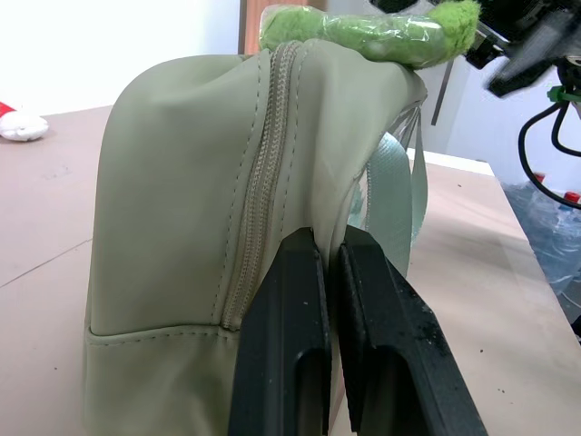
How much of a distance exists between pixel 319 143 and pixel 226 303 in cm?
5.4

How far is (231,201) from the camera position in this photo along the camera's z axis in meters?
0.102

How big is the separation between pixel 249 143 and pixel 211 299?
4.7 cm

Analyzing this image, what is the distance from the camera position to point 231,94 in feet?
0.320

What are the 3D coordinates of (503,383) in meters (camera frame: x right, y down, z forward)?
(0.129, 0.102, 0.216)

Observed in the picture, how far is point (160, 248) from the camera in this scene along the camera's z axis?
0.105m

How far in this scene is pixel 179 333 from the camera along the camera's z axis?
10.9 centimetres

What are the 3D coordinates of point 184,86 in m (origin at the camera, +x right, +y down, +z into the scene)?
(-0.032, -0.039, 0.105)

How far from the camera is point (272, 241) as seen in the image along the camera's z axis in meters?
0.100

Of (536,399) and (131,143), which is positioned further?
(536,399)

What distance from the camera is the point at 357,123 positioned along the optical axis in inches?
3.59

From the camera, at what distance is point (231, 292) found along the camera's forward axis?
0.105 metres

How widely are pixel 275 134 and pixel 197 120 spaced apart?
0.88 inches

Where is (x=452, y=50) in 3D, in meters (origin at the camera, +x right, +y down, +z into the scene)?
(0.054, -0.057, 0.119)

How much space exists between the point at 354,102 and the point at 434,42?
1.82 inches

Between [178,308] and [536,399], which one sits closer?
[178,308]

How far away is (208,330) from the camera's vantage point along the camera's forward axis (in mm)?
108

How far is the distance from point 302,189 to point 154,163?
43mm

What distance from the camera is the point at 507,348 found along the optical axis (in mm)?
245

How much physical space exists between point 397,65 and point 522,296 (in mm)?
275

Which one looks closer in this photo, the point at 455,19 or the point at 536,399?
the point at 455,19
